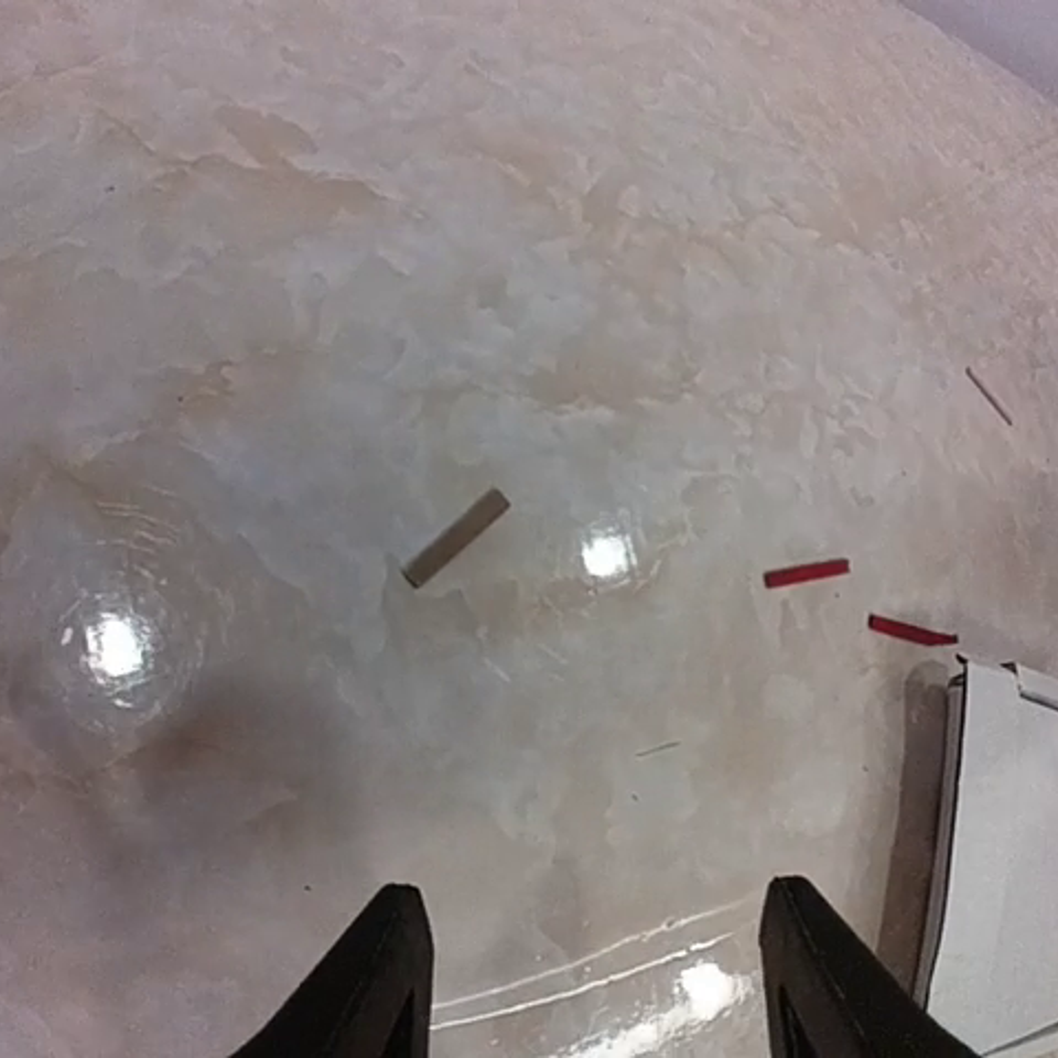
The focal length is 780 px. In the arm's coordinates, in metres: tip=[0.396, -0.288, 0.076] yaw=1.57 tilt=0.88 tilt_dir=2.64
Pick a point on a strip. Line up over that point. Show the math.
Strip: at (794, 574)
Going straight down, the gripper lands at: (432, 858)
Gap right in the image ≈ 0.105 m
Gap up in the image ≈ 0.070 m
Image right, in the arm's axes = (cos(yaw), sin(yaw)) = (cos(1.57), sin(1.57)) = (0.001, 1.000)
Image up, in the arm's axes = (-sin(yaw), cos(yaw)) = (-1.000, 0.001)
Move = gap right × image right + gap up × image up = 0.105 × (0.001, 1.000) + 0.070 × (-1.000, 0.001) = (-0.070, 0.105) m
Target = tip + move = (0.396, -0.288) + (-0.070, 0.105) = (0.326, -0.183) m
Length of the move = √((-0.070)² + 0.105²) = 0.126 m
Lined up to begin with (within 0.02 m)? 0.126 ≥ 0.02, so no
